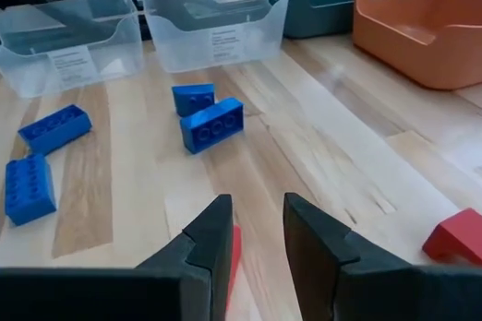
1. Starting above the blue block at (x=47, y=135), does the gripper need to move right in the image to reach the red block at (x=465, y=237)?
yes
2. Suppose two grippers wait at opposite side edges of the image. Which one, left or right, has the shorter reach to the red block at (x=465, y=237)?
right
3. Treating the picture as a map oriented with north at the top, which is further south: the red block at (x=465, y=237) or the blue block at (x=47, y=135)?
the red block
